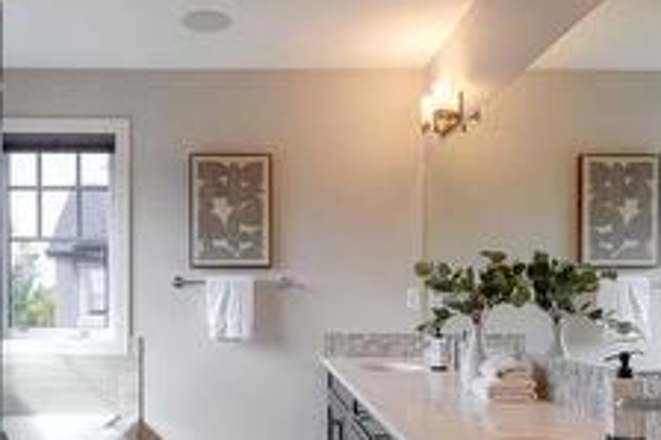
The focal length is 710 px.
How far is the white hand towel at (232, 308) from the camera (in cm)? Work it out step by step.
Edge pixels: (230, 275), (230, 341)
Real size: about 36.1 cm
Apparent size = 341 - 275 = 66 px
Depth = focal length * real size / apparent size = 710 * 36.1 / 66 = 388.3 cm
